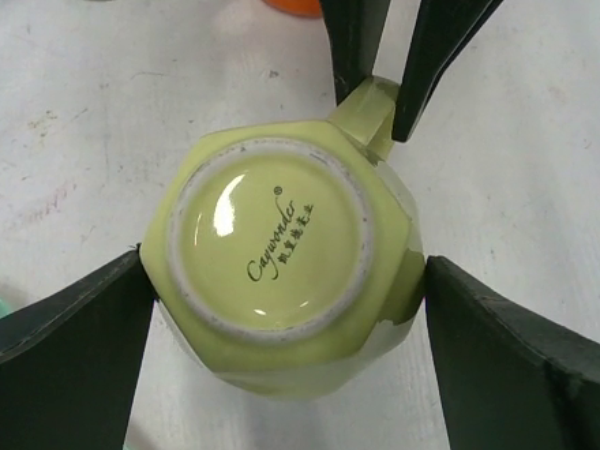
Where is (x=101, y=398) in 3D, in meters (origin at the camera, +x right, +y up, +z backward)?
(-0.041, -0.036, -0.113)

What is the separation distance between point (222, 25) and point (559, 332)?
0.263m

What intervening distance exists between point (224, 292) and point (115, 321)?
0.081 feet

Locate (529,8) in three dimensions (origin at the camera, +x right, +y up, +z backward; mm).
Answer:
(133, 125, -303)

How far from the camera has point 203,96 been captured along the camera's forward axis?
0.951ft

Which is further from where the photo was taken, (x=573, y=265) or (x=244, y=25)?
(x=244, y=25)

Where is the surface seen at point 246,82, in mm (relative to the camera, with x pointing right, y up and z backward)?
(-30, 78, -292)

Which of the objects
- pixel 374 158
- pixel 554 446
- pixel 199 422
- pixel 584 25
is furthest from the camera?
pixel 584 25

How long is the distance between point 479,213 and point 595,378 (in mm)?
216

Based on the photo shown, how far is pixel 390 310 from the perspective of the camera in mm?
131

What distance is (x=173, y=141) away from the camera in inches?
11.18

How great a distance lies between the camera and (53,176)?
27.9 centimetres

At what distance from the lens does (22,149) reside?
283mm

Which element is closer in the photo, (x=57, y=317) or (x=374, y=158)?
(x=57, y=317)

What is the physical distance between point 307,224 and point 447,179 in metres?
0.171

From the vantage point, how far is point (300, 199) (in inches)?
5.05

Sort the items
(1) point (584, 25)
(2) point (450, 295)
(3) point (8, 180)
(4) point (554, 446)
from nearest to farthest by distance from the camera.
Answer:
(4) point (554, 446) → (2) point (450, 295) → (3) point (8, 180) → (1) point (584, 25)

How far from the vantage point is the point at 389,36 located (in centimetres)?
29.8

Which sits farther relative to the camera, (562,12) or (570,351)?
(562,12)

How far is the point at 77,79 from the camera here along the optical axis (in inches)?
11.53

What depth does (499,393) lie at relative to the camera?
0.089 meters

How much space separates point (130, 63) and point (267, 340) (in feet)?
0.743

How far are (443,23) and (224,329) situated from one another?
0.098 metres
